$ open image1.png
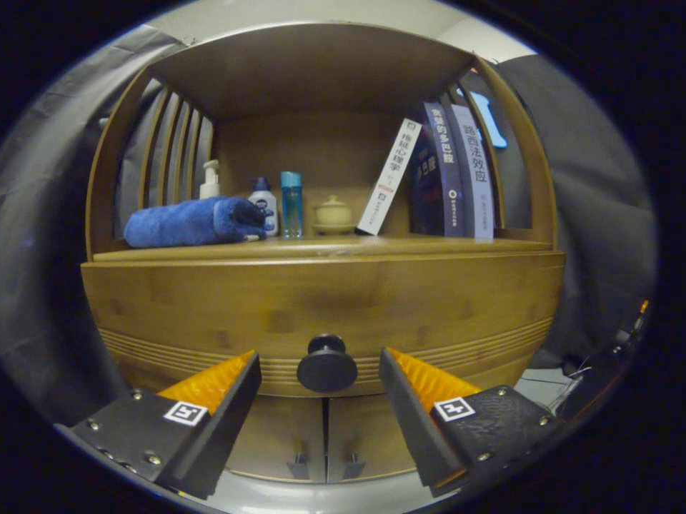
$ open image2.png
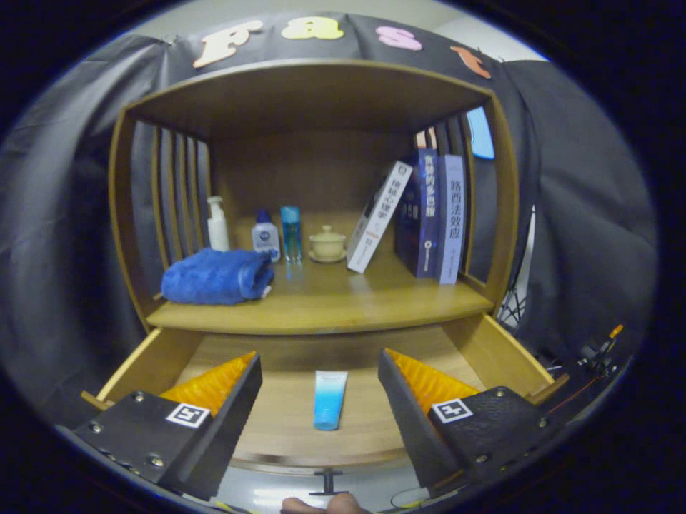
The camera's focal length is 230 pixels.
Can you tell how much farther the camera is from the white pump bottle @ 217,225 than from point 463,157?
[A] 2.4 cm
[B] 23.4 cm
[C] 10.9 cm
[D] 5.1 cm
[C]
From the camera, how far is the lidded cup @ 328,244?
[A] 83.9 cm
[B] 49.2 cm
[B]
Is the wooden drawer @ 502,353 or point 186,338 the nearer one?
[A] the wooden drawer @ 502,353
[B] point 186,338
[A]
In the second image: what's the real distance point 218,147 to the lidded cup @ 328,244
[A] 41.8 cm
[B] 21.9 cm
[A]
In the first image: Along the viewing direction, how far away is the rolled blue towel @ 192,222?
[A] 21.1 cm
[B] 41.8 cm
[A]
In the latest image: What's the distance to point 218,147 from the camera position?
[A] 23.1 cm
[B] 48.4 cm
[B]
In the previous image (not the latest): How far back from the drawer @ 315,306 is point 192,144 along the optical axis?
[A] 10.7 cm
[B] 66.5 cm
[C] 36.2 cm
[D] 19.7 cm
[D]
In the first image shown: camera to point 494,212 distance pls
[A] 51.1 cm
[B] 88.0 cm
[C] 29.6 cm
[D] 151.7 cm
[C]
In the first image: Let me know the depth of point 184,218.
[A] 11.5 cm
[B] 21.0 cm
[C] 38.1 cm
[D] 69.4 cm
[B]
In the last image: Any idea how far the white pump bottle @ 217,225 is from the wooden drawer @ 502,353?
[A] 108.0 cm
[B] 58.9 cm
[B]
